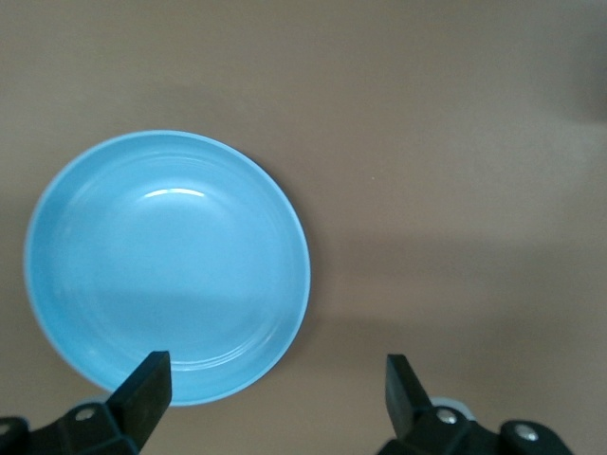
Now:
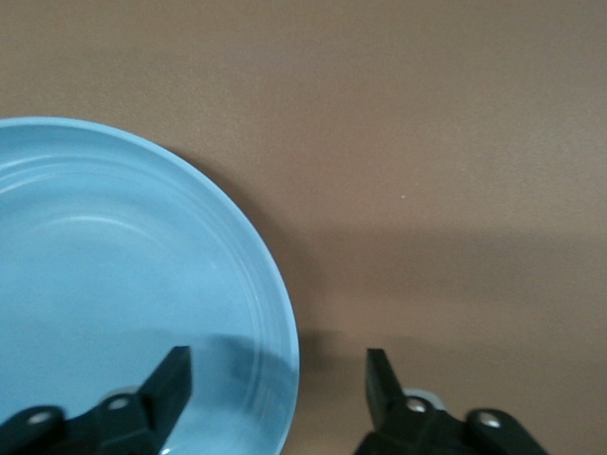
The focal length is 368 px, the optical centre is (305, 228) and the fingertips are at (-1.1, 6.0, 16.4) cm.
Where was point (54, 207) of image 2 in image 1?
[158, 184]
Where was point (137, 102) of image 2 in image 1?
[210, 119]
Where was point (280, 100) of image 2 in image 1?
[297, 117]
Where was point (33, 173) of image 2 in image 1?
[147, 163]
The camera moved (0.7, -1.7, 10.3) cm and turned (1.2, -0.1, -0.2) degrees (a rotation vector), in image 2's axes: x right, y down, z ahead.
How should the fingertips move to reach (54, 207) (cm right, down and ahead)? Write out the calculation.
In image 1: (158, 184)
Lens distortion: small
Corrected for the turn = (158, 184) rotated by (-1.2, 0.1, 0.2) degrees = (159, 191)
Parallax in x = 159 − 54 = 105 px
Pixels from centre = 159 − 305 = -146 px
Depth = (focal length × move right − pixels from centre × move ahead) ÷ parallax = (368 × 0.7 − (-146) × 10.3) ÷ 105 = (257.6 − (-1503.8)) ÷ 105 = 1761.4 ÷ 105 = 16.8 cm
Right of the camera = (x − centre x) × depth ÷ focal length = (54 − 305) × 16.8 ÷ 368 = -11.5 cm
Down from the camera = (y − centre y) × depth ÷ focal length = (207 − 228) × 16.8 ÷ 368 = -1.0 cm
From the fingertips = (right, down, depth) − fingertips = (-11.5, -1.0, 16.8) − (-1.1, 6.0, 16.4) = (-10.4, -7.0, 0.4) cm
Between the fingers? no
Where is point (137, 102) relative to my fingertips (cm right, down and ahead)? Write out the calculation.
In image 1: (210, 119)
Lens distortion: small
Corrected for the turn = (210, 119) rotated by (-1.2, 0.1, 0.2) degrees = (212, 127)
Parallax in x = 212 − 137 = 75 px
Pixels from centre = 212 − 305 = -93 px
Depth = (focal length × move right − pixels from centre × move ahead) ÷ parallax = (368 × 0.7 − (-93) × 10.3) ÷ 75 = (257.6 − (-957.9)) ÷ 75 = 1215.5 ÷ 75 = 16.2 cm
Right of the camera = (x − centre x) × depth ÷ focal length = (137 − 305) × 16.2 ÷ 368 = -7.4 cm
Down from the camera = (y − centre y) × depth ÷ focal length = (102 − 228) × 16.2 ÷ 368 = -5.5 cm
From the fingertips = (right, down, depth) − fingertips = (-7.4, -5.5, 16.2) − (-1.1, 6.0, 16.4) = (-6.3, -11.5, -0.2) cm
Between the fingers? no
